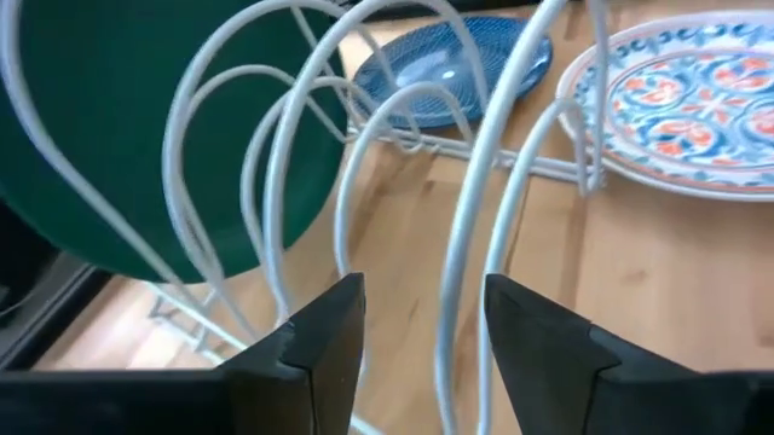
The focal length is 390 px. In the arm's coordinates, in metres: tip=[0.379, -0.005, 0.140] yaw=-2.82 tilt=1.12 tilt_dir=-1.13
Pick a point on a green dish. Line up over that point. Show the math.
Green dish: pixel (109, 48)
Spot straight below the gripper: below the image
Error right in the image ≈ -0.164 m
Error up in the image ≈ 0.159 m
Image right, in the arm's axes = (cos(yaw), sin(yaw)) = (cos(-2.82), sin(-2.82)) = (-0.949, -0.316)
Image up, in the arm's axes = (-sin(yaw), cos(yaw)) = (0.316, -0.949)
Move = error right * image right + error up * image up = -0.164 * (-0.949, -0.316) + 0.159 * (0.316, -0.949) = (0.206, -0.099) m
Goal = tip + move = (0.379, -0.005) + (0.206, -0.099) = (0.585, -0.104) m
Distance to move = sqrt(0.206^2 + (-0.099)^2) = 0.229 m
Lined up before the move (within 0.02 m)? 0.229 >= 0.02, so no
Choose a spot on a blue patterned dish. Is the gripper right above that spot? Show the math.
Blue patterned dish: pixel (426, 56)
Spot straight below the gripper: below the image
Error right in the image ≈ 0.004 m
Error up in the image ≈ 0.404 m
Image right, in the arm's axes = (cos(yaw), sin(yaw)) = (cos(-2.82), sin(-2.82)) = (-0.949, -0.316)
Image up, in the arm's axes = (-sin(yaw), cos(yaw)) = (0.316, -0.949)
Move = error right * image right + error up * image up = 0.004 * (-0.949, -0.316) + 0.404 * (0.316, -0.949) = (0.124, -0.385) m
Goal = tip + move = (0.379, -0.005) + (0.124, -0.385) = (0.503, -0.390) m
Distance to move = sqrt(0.124^2 + (-0.385)^2) = 0.404 m
Lined up (within 0.02 m)? 0.404 >= 0.02, so no
